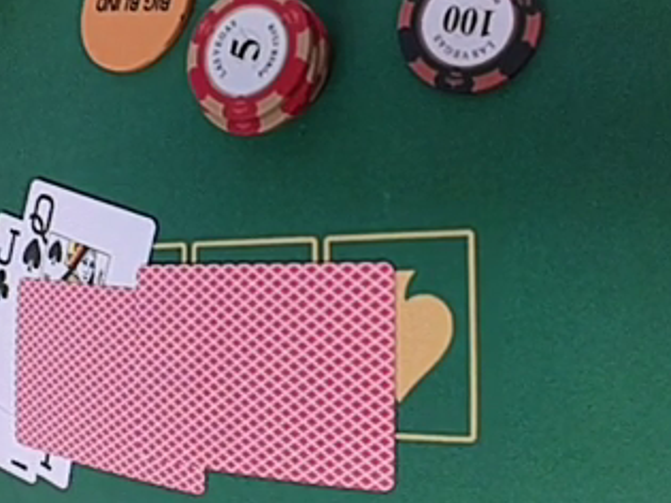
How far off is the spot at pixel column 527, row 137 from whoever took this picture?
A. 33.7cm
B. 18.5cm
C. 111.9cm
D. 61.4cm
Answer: B
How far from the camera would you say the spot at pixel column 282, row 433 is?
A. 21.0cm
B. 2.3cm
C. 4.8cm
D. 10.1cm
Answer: A
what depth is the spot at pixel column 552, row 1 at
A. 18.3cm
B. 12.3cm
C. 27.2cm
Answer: A
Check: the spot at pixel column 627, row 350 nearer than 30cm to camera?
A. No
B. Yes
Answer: B
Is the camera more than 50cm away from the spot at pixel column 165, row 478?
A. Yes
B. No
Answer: B
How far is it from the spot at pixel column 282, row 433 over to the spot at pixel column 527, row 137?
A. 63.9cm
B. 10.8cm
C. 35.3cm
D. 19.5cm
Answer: B
